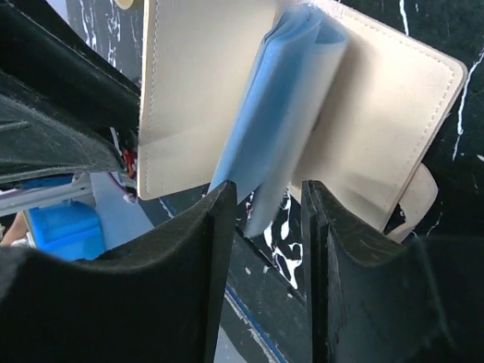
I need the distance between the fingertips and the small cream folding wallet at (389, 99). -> 6.0 centimeters
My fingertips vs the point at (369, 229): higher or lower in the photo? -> higher
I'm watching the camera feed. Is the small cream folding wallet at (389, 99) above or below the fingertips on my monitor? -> above
